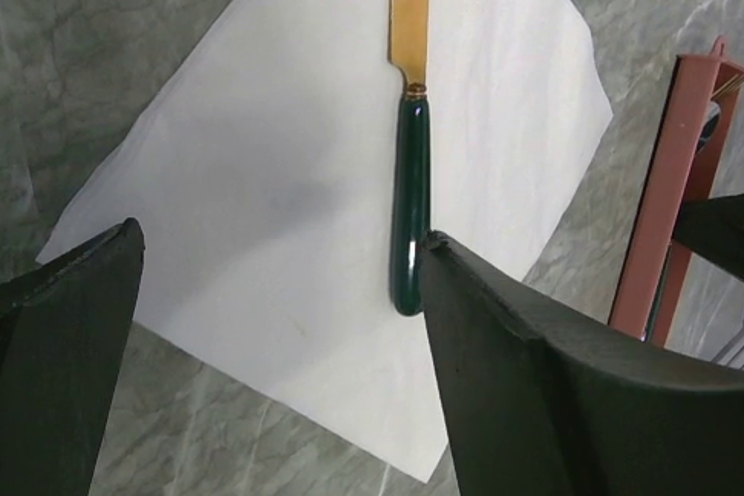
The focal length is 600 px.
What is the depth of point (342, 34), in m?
0.19
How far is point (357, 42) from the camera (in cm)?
19.1
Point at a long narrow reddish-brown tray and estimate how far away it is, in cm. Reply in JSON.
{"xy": [680, 176], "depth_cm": 34.3}
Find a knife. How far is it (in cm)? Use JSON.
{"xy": [412, 120], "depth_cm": 20.7}
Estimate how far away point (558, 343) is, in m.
0.08
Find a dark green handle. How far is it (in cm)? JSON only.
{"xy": [412, 187], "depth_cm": 21.3}
